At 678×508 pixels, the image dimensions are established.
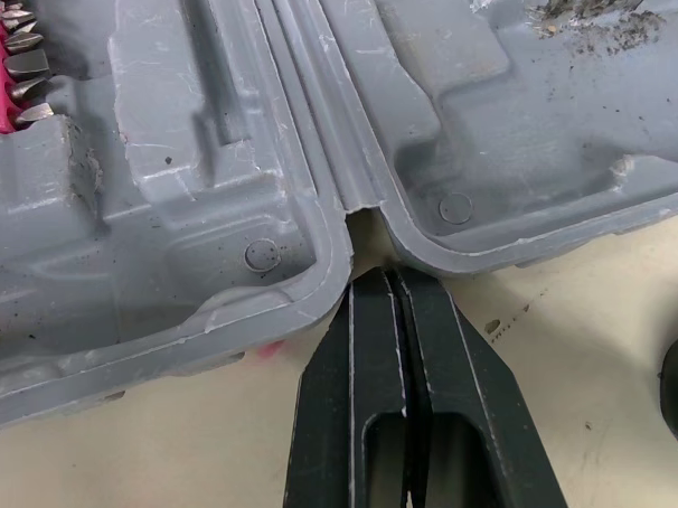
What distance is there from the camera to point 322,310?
7.6cm

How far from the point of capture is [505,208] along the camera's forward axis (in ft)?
0.33

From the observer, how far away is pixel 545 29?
117mm

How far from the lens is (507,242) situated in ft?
0.27

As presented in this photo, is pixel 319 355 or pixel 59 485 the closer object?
pixel 319 355

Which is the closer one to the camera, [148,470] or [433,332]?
[433,332]

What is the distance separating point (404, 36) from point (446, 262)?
0.07 m

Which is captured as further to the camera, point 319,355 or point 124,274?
point 124,274

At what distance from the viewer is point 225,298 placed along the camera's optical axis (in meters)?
0.08

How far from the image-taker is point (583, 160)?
10.6 cm

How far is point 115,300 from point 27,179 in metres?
0.03

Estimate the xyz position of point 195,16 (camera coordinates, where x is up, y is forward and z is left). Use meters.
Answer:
(0.059, 0.108, 0.035)

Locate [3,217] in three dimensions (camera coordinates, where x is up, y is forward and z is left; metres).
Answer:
(0.007, 0.091, 0.069)

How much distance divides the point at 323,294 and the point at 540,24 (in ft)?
0.33

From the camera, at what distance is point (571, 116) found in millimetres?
110

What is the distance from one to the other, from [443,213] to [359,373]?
0.05 meters

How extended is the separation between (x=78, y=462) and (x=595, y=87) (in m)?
0.15

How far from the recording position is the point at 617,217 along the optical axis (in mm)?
84

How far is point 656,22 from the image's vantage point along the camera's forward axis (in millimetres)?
119

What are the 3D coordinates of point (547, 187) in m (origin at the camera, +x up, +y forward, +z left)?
(0.016, 0.104, -0.050)
